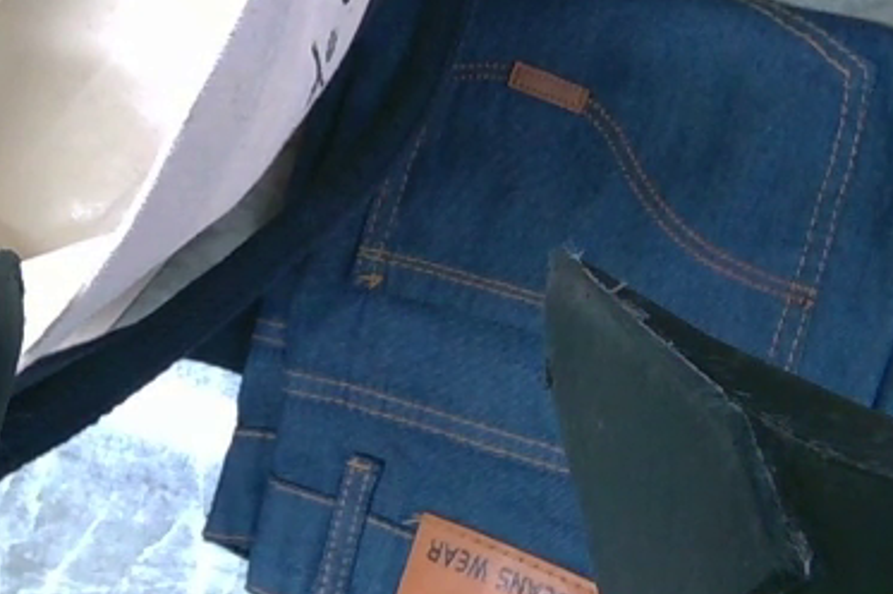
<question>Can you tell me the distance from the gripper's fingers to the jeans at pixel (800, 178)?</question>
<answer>About 24.8 cm straight-line.</answer>
